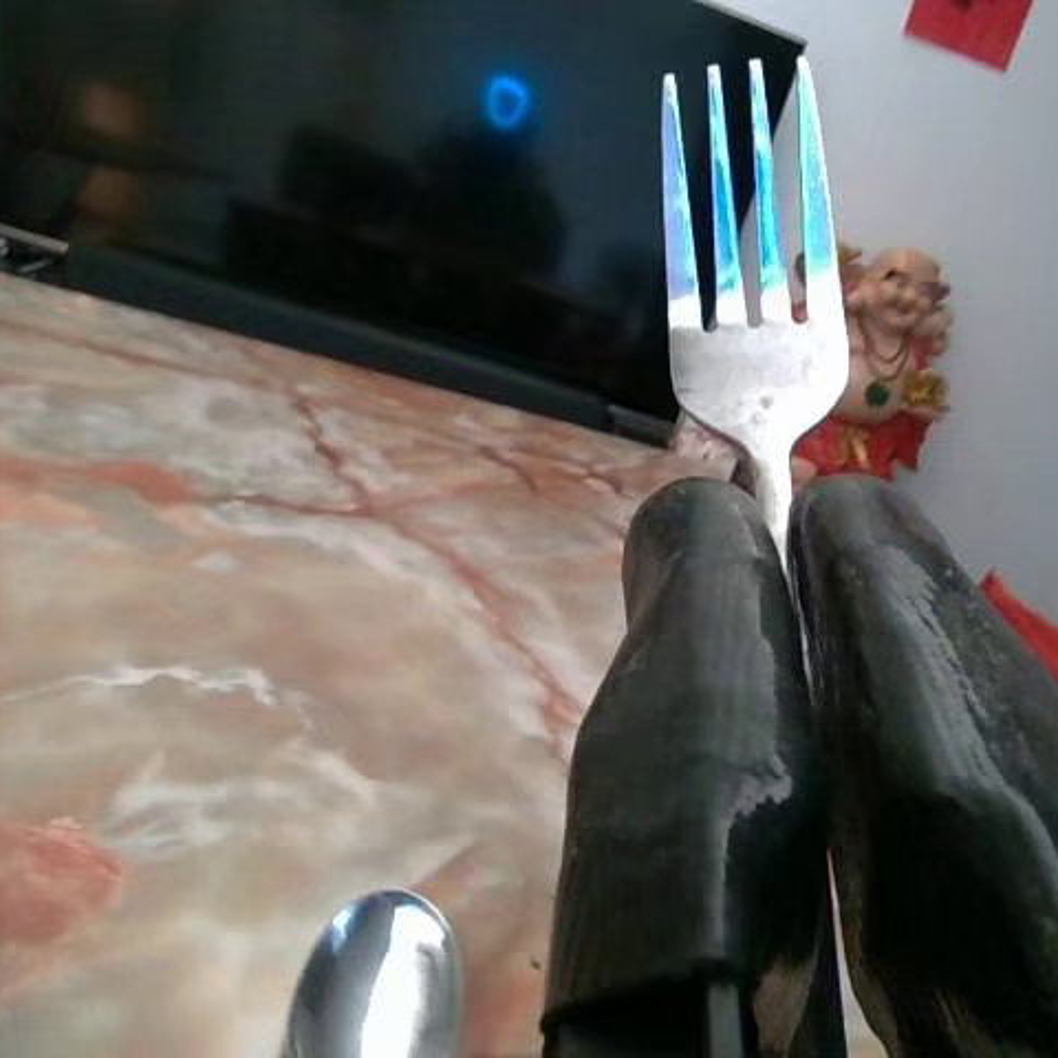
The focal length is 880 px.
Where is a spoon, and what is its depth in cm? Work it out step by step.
Pixel: (378, 992)
Edges: (303, 974), (461, 974)
Span in the image = 461 − 303 = 158 px
Real span ≈ 3.9 cm
Depth = focal length × real span ÷ span in the image = 880 × 3.9 ÷ 158 = 21.7 cm
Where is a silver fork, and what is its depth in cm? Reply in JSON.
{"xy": [761, 384], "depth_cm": 11.2}
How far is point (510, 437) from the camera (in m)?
0.771
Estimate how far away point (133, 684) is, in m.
0.322
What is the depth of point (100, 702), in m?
0.308
